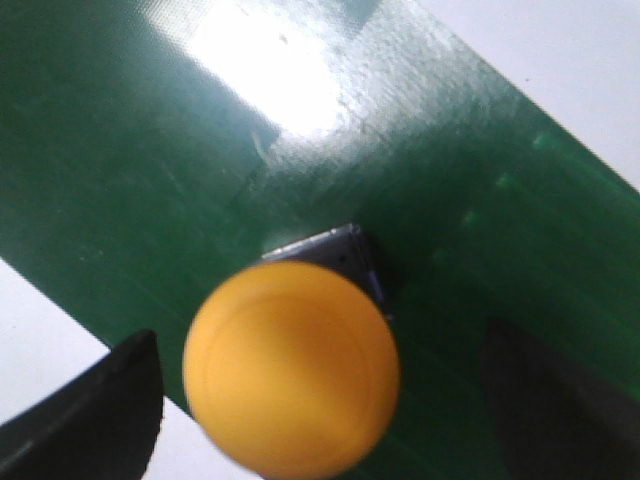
Are the camera and the point at (374, 333) separated by more than 20 centimetres?
Answer:
No.
What is the depth value of the point at (180, 414) (centimetres)?
Answer:
Roughly 24.6 centimetres.
Please report the distance between the lens and the point at (295, 241). (in centimetres)
Answer:
Roughly 15.8 centimetres.
Is the point at (90, 187) more than 30 centimetres from where the picture was taken?
Answer:
No.
